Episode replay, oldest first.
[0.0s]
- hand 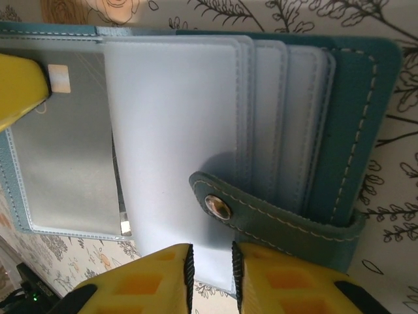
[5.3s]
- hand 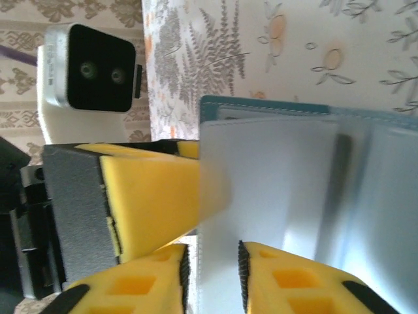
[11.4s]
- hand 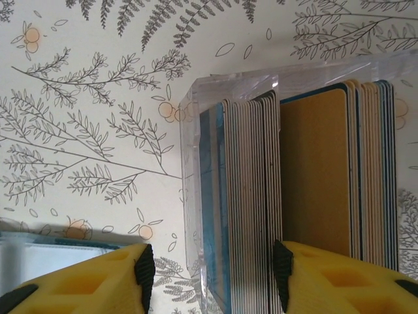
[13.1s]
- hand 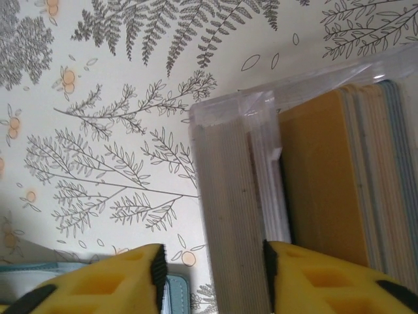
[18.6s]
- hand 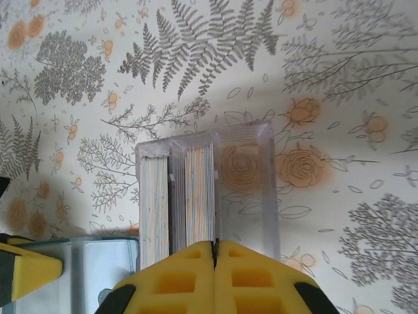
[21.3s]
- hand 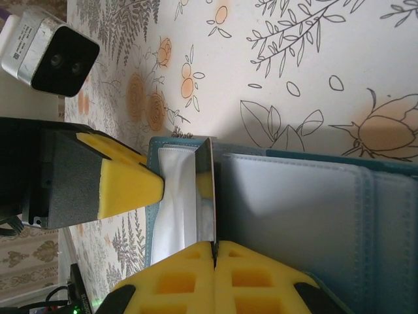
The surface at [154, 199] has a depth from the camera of 16 centimetres.
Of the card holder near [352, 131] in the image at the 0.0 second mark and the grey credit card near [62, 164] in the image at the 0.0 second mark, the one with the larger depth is the grey credit card.
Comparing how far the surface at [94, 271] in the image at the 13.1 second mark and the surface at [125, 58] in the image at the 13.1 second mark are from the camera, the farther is the surface at [125, 58] in the image at the 13.1 second mark.
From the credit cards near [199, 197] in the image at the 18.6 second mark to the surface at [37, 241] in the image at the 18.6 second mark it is 25 centimetres.
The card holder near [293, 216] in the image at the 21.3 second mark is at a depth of 8 centimetres.
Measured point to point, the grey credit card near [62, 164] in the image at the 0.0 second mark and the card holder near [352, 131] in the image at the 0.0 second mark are 12 centimetres apart.
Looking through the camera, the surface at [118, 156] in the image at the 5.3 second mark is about 8 centimetres away.
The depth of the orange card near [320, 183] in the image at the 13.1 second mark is 8 centimetres.
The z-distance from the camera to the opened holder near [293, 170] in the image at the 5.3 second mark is 10 centimetres.
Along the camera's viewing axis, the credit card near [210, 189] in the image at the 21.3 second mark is 10 centimetres out.
